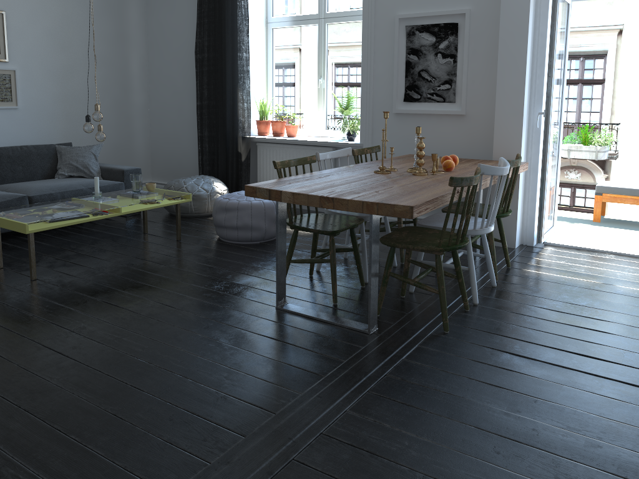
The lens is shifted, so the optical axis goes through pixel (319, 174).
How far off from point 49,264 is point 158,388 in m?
2.12

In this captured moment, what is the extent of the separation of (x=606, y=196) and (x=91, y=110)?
5637 millimetres

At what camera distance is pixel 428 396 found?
2.24 metres

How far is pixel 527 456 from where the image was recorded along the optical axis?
1865 millimetres

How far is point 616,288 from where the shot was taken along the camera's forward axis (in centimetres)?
356

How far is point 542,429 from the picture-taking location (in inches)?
79.4

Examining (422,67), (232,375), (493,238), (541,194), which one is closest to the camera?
(232,375)

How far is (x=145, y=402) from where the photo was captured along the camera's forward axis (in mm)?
2176

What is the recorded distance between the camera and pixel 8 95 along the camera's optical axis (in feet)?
18.3

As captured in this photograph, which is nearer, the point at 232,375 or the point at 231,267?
the point at 232,375

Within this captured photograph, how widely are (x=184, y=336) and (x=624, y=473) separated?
76.9 inches

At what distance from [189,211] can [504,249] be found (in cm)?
306

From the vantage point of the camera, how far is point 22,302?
322 centimetres

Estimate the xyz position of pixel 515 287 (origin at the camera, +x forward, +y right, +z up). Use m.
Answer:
(3.55, 1.27, -0.74)

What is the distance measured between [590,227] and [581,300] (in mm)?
2207

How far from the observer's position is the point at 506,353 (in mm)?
2636

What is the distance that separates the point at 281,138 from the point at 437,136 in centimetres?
179

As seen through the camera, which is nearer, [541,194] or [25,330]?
[25,330]

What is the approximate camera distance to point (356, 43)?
585cm

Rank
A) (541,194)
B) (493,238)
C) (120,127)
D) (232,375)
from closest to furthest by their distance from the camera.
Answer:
(232,375)
(493,238)
(541,194)
(120,127)

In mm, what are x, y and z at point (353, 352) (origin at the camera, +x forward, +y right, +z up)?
(2627, 163, -852)

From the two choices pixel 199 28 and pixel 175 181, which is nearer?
pixel 175 181

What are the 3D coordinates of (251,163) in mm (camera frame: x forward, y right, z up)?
(6345, -789, 126)
